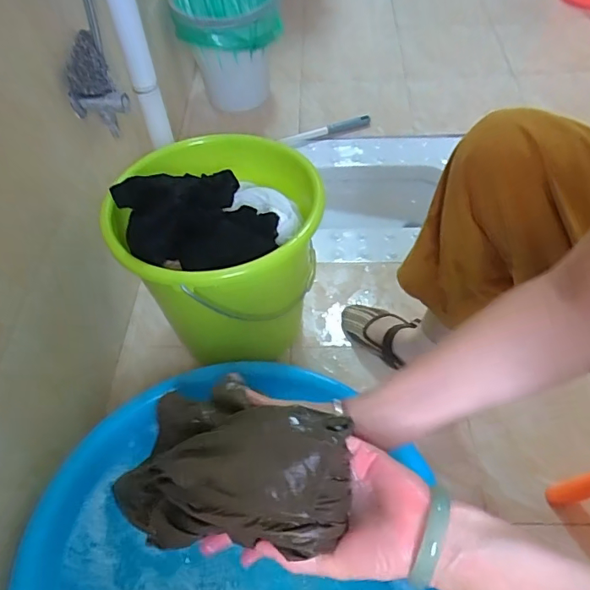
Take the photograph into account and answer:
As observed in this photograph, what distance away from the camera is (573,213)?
47.0 cm

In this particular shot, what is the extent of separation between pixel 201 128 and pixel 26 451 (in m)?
1.042

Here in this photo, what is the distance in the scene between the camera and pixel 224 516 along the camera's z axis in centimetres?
35.0

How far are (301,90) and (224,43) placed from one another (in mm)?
296

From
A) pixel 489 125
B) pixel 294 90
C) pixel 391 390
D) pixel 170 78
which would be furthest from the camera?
pixel 294 90

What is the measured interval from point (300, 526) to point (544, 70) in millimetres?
1495

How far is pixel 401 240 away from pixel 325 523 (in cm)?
80.5

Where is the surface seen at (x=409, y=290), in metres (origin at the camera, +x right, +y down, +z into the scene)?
(0.162, -0.006, 0.697)

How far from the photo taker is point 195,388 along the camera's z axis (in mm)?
678

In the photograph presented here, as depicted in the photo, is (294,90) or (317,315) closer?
(317,315)

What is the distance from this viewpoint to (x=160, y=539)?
392 millimetres

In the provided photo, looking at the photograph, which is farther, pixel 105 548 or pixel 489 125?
pixel 105 548

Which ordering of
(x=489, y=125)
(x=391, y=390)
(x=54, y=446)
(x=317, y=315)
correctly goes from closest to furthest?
(x=391, y=390), (x=489, y=125), (x=54, y=446), (x=317, y=315)

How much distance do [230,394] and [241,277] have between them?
8.53 inches

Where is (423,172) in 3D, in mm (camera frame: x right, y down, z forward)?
(318, -303, 1231)

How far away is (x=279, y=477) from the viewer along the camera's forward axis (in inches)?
13.11

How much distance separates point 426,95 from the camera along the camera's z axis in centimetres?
130.0

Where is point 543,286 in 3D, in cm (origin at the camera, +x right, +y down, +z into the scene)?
(18.8, -0.6, 37.4)

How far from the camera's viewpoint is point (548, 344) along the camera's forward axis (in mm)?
366

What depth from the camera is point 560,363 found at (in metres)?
0.363

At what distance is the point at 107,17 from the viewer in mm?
779

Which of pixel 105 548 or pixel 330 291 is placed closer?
pixel 105 548

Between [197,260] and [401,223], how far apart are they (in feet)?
2.310
